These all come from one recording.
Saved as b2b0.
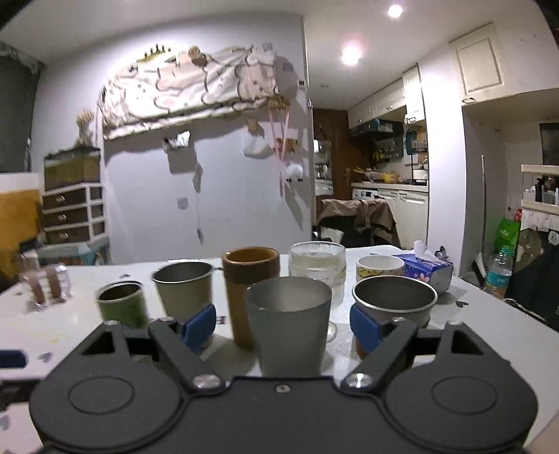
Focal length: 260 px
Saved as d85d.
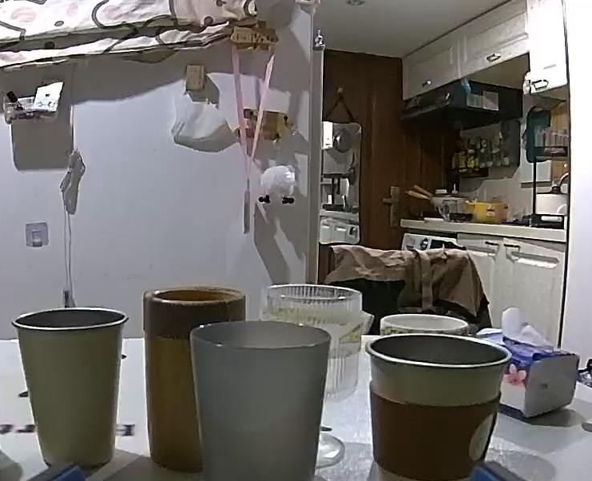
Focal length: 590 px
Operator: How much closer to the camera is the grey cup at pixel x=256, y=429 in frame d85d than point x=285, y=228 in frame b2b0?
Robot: 1.079 m
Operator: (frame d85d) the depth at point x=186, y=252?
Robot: 1.438 m
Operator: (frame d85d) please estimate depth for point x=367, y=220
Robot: 3.778 m
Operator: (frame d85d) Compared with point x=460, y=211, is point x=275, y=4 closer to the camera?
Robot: Yep
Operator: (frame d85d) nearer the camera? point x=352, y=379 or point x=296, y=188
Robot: Point x=352, y=379
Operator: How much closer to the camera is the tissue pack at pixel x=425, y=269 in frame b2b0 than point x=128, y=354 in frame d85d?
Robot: 0.320 m
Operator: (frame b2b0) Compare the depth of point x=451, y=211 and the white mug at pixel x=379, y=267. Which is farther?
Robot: Point x=451, y=211
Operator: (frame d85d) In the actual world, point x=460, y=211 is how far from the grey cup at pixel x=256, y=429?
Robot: 3.110 m
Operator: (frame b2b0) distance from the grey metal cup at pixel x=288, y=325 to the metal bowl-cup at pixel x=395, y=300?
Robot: 0.134 m
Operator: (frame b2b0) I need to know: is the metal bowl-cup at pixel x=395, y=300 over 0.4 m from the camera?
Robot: Nope
